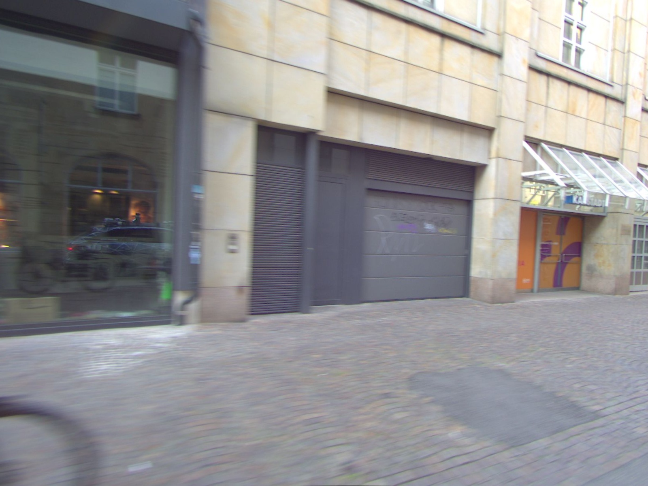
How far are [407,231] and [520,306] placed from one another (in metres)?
2.97

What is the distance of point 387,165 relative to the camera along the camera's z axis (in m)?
8.29

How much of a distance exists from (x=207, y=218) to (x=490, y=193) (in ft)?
20.6

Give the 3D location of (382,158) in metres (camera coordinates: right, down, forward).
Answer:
(1.22, -1.68, 8.23)

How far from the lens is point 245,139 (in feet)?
20.8

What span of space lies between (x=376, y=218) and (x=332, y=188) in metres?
1.26

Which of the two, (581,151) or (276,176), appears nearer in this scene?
(276,176)

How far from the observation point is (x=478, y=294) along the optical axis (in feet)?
30.2

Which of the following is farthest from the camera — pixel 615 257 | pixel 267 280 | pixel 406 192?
pixel 615 257

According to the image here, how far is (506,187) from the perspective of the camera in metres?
9.04

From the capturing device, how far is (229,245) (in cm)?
632

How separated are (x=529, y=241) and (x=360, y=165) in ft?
20.3

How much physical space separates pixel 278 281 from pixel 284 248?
56cm

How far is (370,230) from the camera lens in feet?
27.5

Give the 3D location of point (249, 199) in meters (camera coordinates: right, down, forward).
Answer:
(-1.24, -0.71, 6.77)

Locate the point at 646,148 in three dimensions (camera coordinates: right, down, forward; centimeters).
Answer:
(1018, -287, 1197)

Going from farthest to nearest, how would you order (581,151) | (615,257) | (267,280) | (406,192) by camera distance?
(615,257) → (581,151) → (406,192) → (267,280)

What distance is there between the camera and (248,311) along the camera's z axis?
6863 mm

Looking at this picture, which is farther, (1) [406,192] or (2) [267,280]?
(1) [406,192]

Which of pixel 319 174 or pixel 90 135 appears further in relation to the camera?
pixel 90 135

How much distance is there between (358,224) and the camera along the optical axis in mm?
8027

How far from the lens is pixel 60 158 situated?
11.3m

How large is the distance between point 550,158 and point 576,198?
1.58 meters
